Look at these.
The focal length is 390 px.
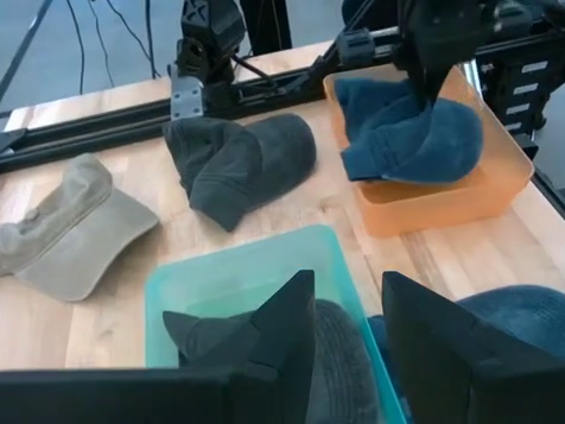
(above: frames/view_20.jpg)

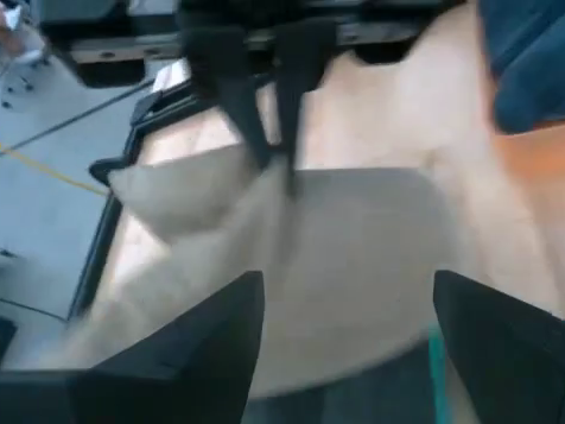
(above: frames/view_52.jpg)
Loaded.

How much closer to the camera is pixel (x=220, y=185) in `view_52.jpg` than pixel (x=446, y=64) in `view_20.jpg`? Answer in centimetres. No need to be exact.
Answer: 12 cm
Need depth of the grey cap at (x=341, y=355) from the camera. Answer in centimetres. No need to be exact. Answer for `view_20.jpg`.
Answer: 32 cm
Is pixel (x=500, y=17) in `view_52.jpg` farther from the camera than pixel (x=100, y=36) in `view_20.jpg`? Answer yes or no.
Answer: no
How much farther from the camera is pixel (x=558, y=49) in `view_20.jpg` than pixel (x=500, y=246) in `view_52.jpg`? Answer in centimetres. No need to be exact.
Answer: 33 cm
